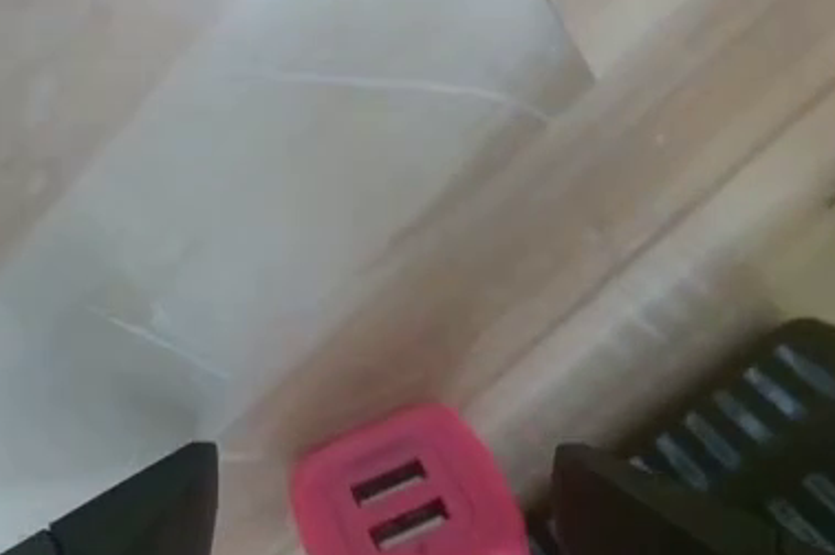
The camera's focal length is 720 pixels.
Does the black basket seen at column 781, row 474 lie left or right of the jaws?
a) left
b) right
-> b) right
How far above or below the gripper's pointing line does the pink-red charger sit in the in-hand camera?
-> 1.3 centimetres down
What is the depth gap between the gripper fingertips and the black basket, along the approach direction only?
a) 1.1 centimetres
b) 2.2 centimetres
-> a) 1.1 centimetres
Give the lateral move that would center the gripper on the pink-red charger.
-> 0.3 centimetres right
